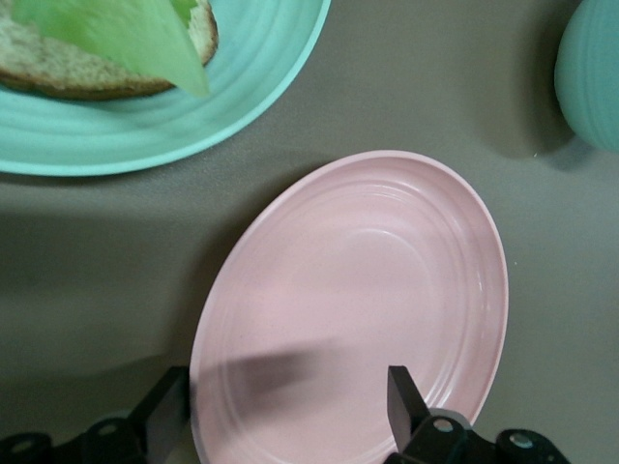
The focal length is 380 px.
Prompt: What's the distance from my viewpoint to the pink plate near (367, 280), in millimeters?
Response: 207 mm

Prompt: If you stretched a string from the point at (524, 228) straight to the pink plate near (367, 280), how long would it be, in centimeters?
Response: 15.3 cm

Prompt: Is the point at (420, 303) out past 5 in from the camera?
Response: yes

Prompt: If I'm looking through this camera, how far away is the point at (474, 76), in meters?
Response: 0.236 m

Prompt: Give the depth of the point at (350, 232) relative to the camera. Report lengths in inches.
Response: 7.7 in

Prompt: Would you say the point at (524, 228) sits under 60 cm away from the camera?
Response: yes

